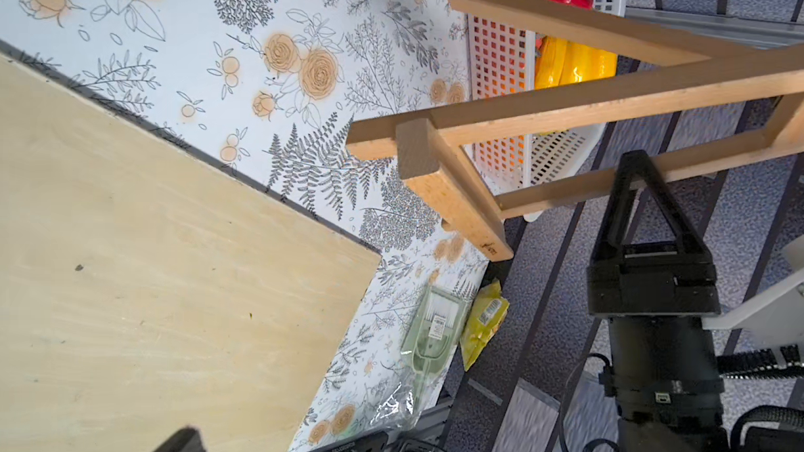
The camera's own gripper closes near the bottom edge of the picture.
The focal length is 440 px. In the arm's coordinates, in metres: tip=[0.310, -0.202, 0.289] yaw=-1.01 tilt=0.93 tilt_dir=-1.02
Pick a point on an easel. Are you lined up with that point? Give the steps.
Easel: at (631, 88)
Where the gripper would land if it went straight down: (22, 153)
Offset right in the image ≈ 0.157 m
Offset up in the image ≈ 0.039 m
Image right, in the arm's axes = (cos(yaw), sin(yaw)) = (cos(-1.01), sin(-1.01)) = (0.532, -0.847)
Image up, in the arm's axes = (-sin(yaw), cos(yaw)) = (0.847, 0.532)
Move = offset right · image right + offset up · image up = 0.157 · (0.532, -0.847) + 0.039 · (0.847, 0.532) = (0.117, -0.112) m
Target = tip + move = (0.310, -0.202) + (0.117, -0.112) = (0.427, -0.314) m
Length of the move = √(0.117² + (-0.112)²) = 0.162 m
Lined up (within 0.02 m)? 0.162 ≥ 0.02, so no
